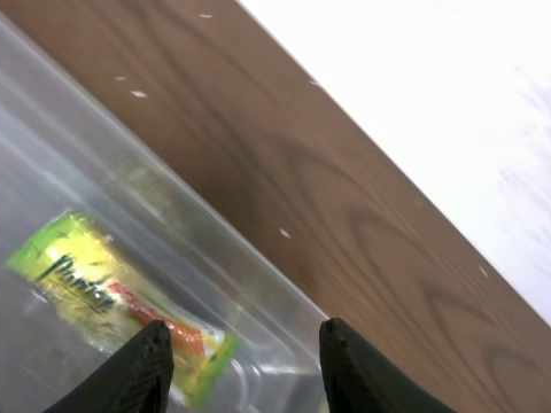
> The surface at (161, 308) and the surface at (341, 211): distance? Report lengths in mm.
194
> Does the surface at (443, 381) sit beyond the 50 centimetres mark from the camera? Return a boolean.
False
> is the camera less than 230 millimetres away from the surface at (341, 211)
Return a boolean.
False
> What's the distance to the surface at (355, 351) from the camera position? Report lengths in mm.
75
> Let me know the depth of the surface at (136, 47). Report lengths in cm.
29.2
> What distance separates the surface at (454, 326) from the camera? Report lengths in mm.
384
